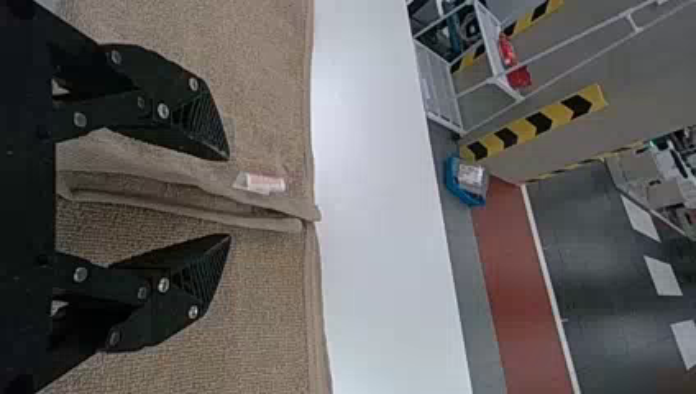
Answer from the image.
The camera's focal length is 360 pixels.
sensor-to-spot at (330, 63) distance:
38 cm.
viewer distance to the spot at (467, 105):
223 cm.
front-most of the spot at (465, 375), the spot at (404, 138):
The spot at (465, 375).
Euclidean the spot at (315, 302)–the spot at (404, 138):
24 cm.
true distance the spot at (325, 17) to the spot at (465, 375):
41 cm.
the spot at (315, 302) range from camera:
25 cm.
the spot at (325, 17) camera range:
40 cm.
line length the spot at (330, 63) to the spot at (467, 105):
203 cm.
